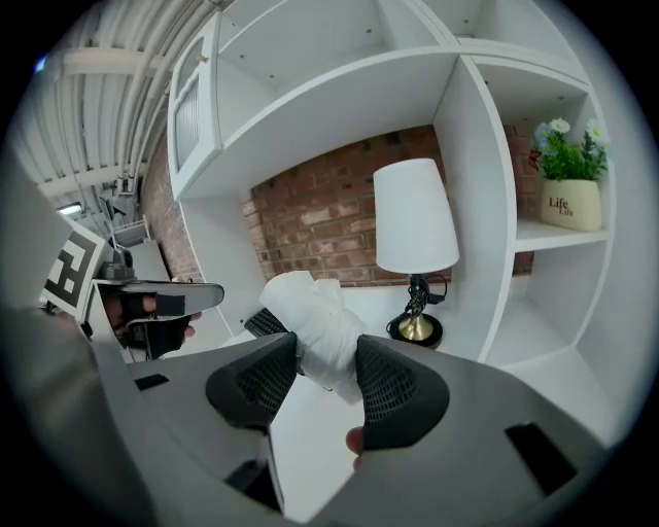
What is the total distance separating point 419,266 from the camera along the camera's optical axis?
21.5cm

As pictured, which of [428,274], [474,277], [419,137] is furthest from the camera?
[428,274]

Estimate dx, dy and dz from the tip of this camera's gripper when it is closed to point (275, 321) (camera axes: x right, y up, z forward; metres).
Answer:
(-0.173, -0.151, 0.383)

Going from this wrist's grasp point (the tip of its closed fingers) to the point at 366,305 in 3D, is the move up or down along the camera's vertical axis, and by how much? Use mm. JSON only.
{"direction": "down", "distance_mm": 90}

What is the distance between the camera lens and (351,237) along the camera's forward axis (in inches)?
20.20

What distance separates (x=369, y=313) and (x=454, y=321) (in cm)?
24.8

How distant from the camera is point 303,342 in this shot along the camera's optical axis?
9.6 centimetres

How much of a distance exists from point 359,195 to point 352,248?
0.177 metres

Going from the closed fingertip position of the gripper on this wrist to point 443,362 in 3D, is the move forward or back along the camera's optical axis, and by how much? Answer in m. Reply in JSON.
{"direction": "back", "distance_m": 0.055}

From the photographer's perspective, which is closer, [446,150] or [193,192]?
[446,150]

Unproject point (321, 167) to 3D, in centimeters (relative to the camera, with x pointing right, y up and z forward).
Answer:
(-2.3, 30.9, 46.5)

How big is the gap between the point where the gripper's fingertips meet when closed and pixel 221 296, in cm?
12.9

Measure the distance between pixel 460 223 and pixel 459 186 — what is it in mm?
76

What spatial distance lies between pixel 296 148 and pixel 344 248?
339mm

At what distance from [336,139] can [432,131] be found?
278mm

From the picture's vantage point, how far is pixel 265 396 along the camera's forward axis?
60 mm

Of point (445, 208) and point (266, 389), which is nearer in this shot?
point (266, 389)

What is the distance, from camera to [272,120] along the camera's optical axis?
195 mm

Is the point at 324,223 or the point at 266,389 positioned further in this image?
the point at 324,223

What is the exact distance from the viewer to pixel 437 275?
43.7cm

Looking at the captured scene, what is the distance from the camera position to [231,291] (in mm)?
504

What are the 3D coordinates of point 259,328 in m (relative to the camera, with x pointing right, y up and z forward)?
(-0.231, -0.227, 0.474)

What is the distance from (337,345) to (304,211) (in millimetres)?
520

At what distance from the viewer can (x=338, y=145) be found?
0.356 metres

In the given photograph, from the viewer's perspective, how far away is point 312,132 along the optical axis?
0.265m

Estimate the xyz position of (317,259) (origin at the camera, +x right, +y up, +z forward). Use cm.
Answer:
(-4.3, 0.5, 59.8)

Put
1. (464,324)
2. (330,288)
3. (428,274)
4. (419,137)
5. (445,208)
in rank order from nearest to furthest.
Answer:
(330,288)
(445,208)
(464,324)
(419,137)
(428,274)
